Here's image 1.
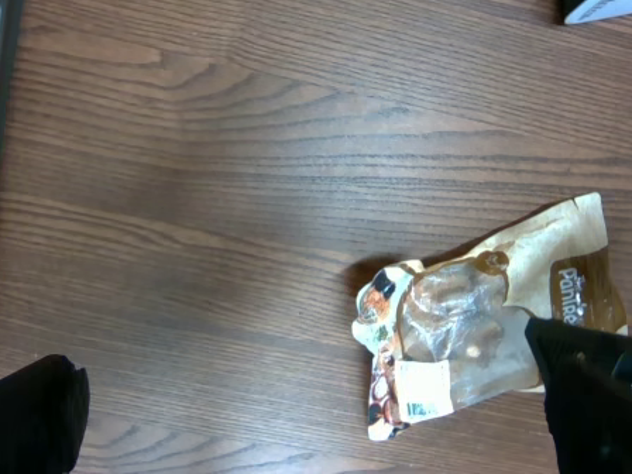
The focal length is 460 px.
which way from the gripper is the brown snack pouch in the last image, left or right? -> right
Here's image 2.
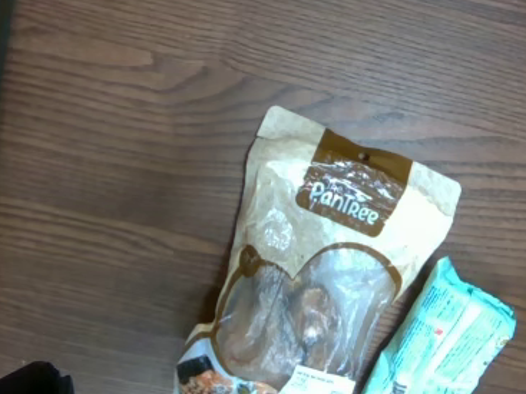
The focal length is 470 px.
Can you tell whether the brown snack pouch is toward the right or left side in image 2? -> right
